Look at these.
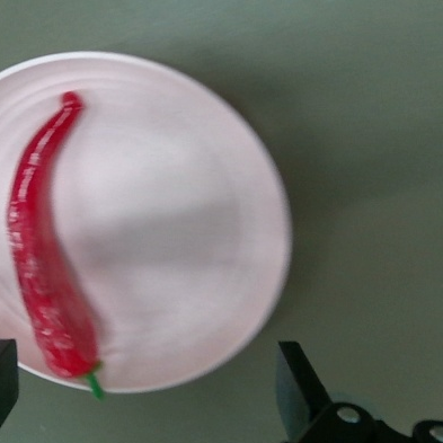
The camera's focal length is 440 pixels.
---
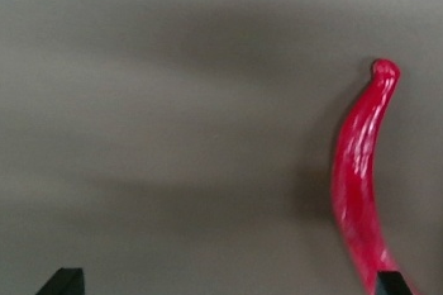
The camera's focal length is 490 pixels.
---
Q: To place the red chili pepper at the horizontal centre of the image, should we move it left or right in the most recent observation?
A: left
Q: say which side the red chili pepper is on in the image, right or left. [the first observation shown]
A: left
